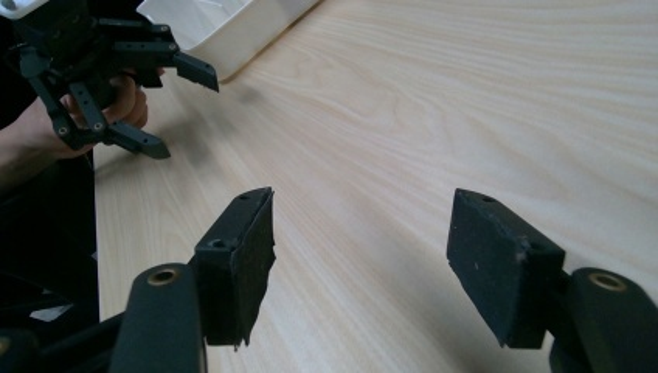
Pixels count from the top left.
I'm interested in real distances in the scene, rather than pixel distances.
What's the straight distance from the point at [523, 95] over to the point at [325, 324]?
15.6 cm
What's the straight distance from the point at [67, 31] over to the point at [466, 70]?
28.8 cm
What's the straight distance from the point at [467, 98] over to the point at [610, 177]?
8.4 cm
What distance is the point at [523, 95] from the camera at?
17.9 cm
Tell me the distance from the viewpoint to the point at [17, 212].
38.7 cm
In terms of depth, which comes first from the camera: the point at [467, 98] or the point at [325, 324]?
the point at [325, 324]
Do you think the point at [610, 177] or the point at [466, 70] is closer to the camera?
the point at [610, 177]
